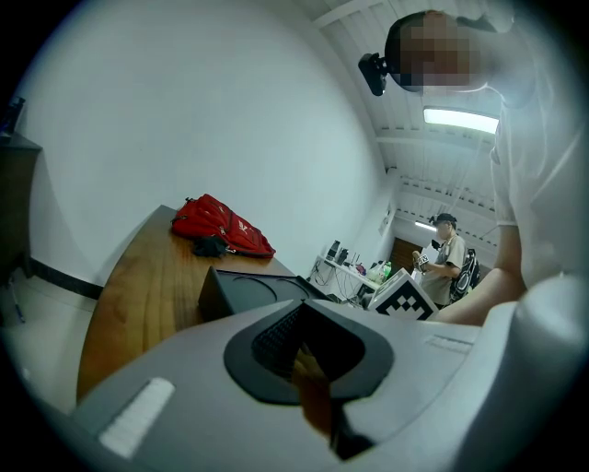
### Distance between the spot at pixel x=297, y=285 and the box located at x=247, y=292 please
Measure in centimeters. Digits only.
16.2

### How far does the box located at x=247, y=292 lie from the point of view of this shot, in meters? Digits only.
0.211

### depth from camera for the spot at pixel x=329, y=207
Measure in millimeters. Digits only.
1490

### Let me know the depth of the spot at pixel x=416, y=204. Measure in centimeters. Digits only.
299.7

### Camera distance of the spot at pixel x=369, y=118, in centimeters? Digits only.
146.7

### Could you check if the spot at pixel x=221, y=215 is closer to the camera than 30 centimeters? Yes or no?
No.

